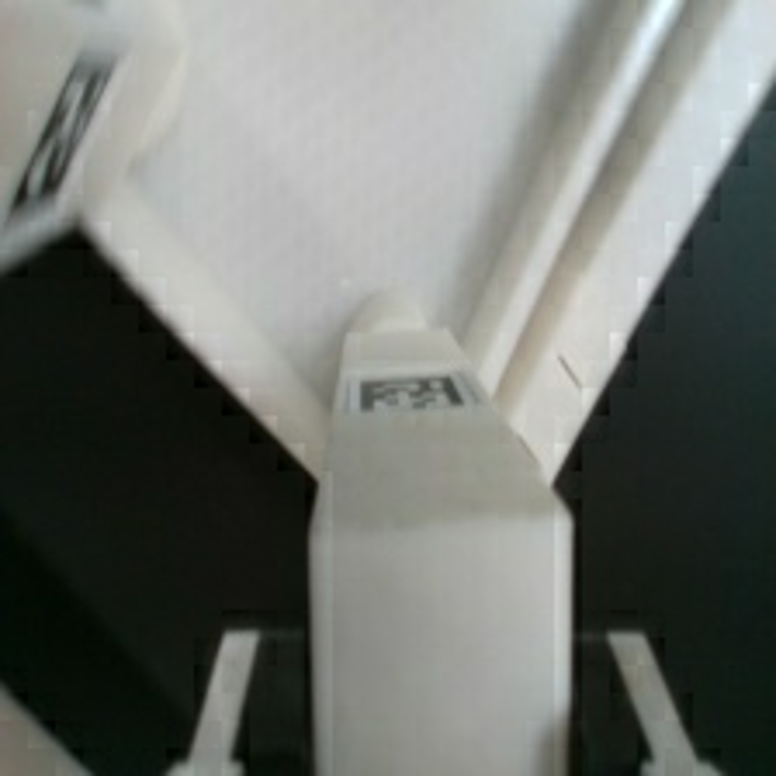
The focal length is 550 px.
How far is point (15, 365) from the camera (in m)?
0.187
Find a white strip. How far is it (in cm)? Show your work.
Pixel: (628, 50)
Opposite edges: (542, 174), (588, 197)
Size in pixels = √((588 - 542)² + (197 - 174)²) = 51 px
Actual size ≈ 1.8 cm
Distance from the camera = focal length · actual size / size in pixels = 550 · 1.8 / 51 = 19.4 cm
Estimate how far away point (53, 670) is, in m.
0.205
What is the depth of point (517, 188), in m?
0.193
